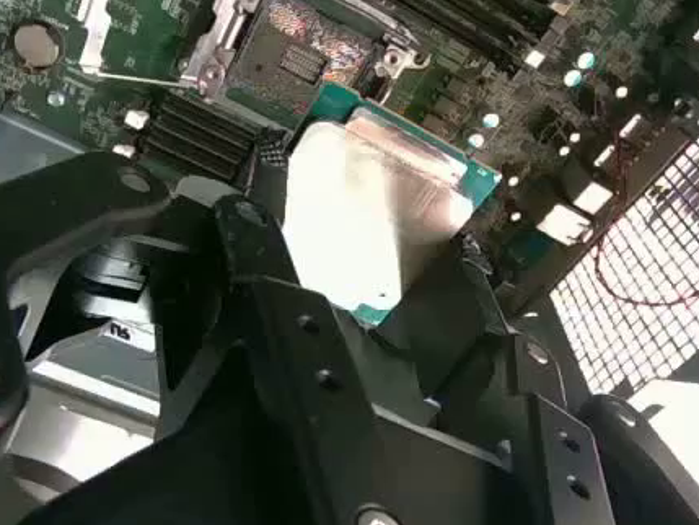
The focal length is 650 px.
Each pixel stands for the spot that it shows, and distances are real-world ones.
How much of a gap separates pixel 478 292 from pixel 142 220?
0.242ft

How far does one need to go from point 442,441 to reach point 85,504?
0.05 metres

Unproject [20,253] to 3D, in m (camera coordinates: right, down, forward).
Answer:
(-0.039, -0.001, 0.075)

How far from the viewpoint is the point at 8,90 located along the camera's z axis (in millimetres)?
306

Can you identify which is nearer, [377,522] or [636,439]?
[377,522]

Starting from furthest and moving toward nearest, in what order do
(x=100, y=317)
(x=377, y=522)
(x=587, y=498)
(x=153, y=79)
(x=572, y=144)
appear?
(x=572, y=144) → (x=153, y=79) → (x=100, y=317) → (x=587, y=498) → (x=377, y=522)

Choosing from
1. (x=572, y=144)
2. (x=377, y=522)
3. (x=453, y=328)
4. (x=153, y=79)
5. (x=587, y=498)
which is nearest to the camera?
(x=377, y=522)

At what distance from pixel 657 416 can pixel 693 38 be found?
165mm

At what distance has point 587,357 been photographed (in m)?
0.30

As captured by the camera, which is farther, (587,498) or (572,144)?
(572,144)

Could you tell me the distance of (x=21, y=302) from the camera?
0.08 meters

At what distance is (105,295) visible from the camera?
105 millimetres

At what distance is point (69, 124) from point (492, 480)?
0.30 metres

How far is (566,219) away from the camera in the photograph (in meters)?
0.32

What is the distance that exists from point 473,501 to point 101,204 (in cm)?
6.4

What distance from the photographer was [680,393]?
0.24 meters

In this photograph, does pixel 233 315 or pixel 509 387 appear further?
pixel 509 387

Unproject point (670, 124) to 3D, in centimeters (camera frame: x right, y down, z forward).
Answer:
(15.0, -6.4, 30.7)

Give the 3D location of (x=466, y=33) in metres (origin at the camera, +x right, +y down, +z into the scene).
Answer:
(0.053, -0.104, 0.295)

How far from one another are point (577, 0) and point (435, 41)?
0.06 metres

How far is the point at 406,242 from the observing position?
0.505 ft

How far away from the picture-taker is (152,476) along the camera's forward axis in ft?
0.21

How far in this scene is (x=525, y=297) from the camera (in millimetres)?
354
